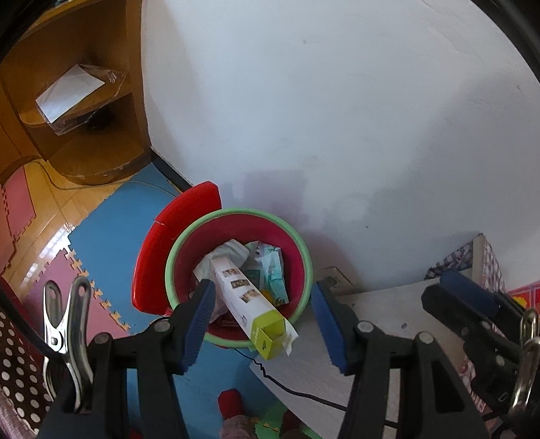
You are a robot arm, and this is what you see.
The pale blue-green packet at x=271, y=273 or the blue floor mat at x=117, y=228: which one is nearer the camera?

I'd say the pale blue-green packet.

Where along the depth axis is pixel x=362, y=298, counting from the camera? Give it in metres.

It's roughly 0.490 m from the lens.

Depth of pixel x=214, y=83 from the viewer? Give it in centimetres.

I'd estimate 35.8 cm.

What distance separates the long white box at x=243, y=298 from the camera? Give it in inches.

Approximately 12.3 in.

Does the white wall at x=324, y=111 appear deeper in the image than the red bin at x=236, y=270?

No.

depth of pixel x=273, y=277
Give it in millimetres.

Depth: 414 mm.

